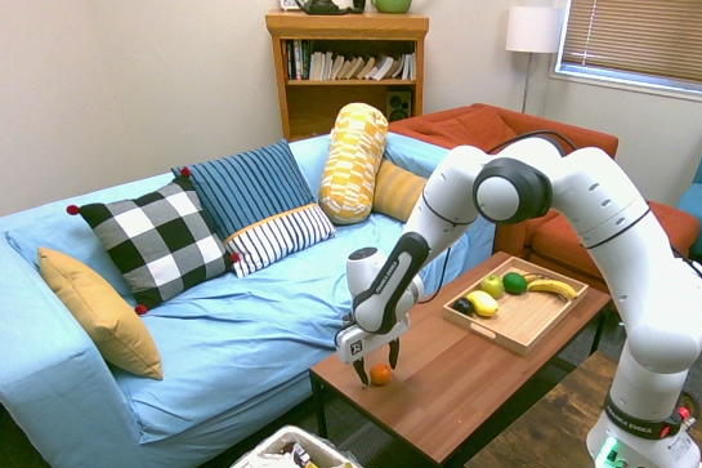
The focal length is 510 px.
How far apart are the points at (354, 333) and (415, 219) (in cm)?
34.8
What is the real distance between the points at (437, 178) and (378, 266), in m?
0.267
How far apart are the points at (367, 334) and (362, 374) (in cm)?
11.2
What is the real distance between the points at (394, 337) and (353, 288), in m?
0.195
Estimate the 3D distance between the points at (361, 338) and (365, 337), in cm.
1.1
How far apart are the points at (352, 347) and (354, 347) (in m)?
0.008
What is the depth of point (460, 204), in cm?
89.8
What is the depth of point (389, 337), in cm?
125.3
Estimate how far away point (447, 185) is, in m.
0.890
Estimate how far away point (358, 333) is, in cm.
118.3
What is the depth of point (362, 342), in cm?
120.1
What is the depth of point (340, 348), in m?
1.182
